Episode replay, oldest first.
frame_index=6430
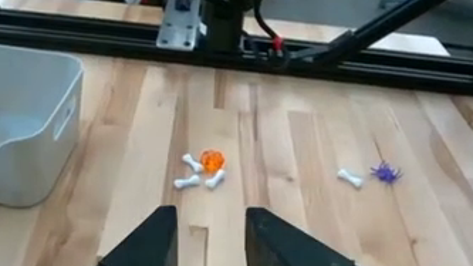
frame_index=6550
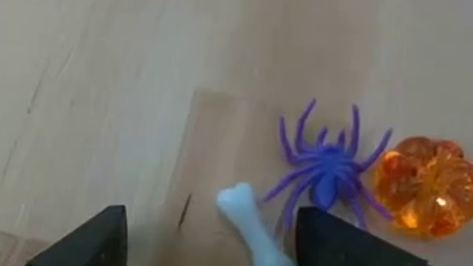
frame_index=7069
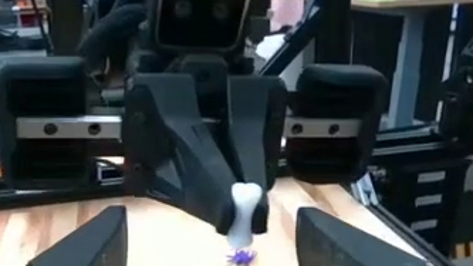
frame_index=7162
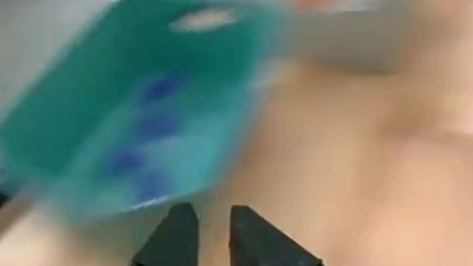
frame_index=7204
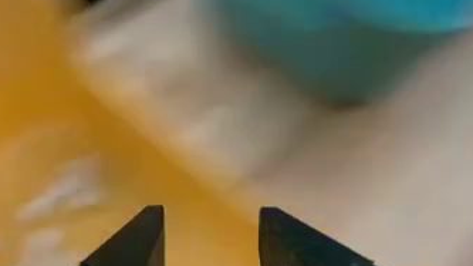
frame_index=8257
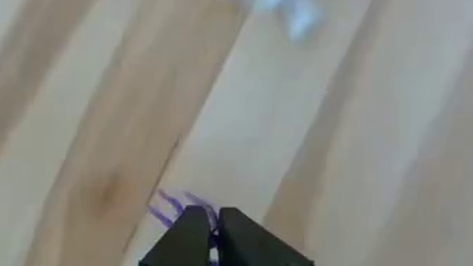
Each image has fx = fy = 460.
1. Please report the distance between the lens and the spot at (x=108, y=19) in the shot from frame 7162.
373 mm.
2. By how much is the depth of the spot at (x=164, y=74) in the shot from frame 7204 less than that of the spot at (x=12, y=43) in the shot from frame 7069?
707 mm.
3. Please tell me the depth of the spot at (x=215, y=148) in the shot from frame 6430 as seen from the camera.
481 mm.
